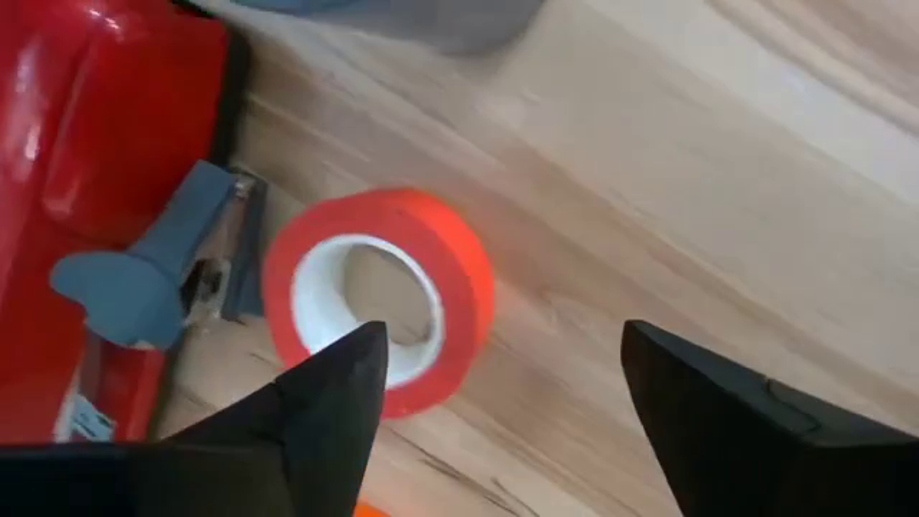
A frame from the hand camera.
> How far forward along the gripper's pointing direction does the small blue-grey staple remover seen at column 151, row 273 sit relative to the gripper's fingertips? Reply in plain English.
The approach-axis offset between the TCP and the small blue-grey staple remover seen at column 151, row 273 is 1.4 cm.
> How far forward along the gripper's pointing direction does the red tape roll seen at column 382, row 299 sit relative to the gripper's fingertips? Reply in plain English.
The approach-axis offset between the TCP and the red tape roll seen at column 382, row 299 is 4.1 cm.
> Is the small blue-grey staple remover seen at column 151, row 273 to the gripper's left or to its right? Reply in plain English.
In the photo, the small blue-grey staple remover seen at column 151, row 273 is found to the left of the gripper.
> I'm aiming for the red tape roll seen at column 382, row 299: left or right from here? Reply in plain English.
Aligning the TCP with the red tape roll seen at column 382, row 299 requires a shift to the left.
